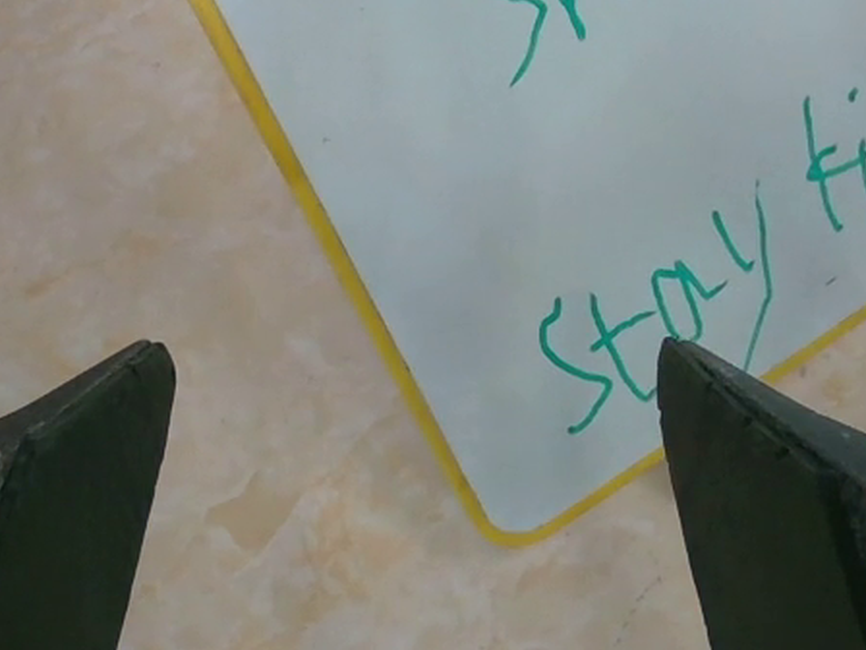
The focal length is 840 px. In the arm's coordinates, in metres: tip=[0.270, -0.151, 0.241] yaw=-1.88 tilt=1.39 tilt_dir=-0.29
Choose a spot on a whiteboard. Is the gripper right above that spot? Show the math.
Whiteboard: at (663, 47)
Where the gripper would land: (478, 574)
Offset right in the image ≈ 0.074 m
Offset up in the image ≈ 0.137 m
Image right, in the arm's axes = (cos(yaw), sin(yaw)) = (cos(-1.88), sin(-1.88)) = (-0.304, -0.953)
Image up, in the arm's axes = (-sin(yaw), cos(yaw)) = (0.953, -0.304)
Move = offset right × image right + offset up × image up = 0.074 × (-0.304, -0.953) + 0.137 × (0.953, -0.304) = (0.108, -0.112) m
Goal = tip + move = (0.270, -0.151) + (0.108, -0.112) = (0.378, -0.263) m
Distance to move = √(0.108² + (-0.112)²) = 0.156 m
Lined up (within 0.02 m)? 0.156 ≥ 0.02, so no
